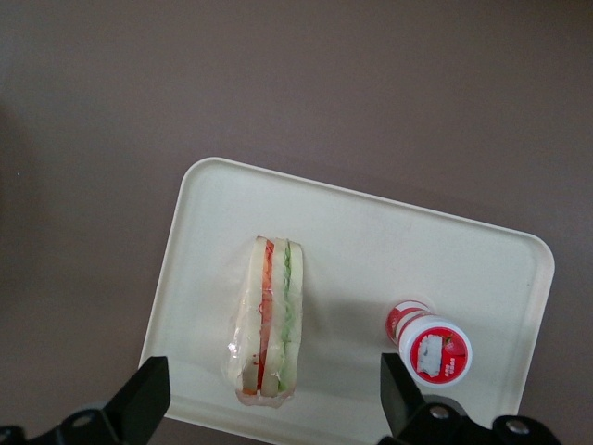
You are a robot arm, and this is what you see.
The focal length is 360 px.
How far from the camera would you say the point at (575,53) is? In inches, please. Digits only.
13.8
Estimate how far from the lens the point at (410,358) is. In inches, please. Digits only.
10.7
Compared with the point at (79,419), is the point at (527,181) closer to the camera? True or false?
False.
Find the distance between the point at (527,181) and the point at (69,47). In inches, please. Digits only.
18.7
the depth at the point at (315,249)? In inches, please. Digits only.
14.0
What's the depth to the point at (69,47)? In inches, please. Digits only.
14.0
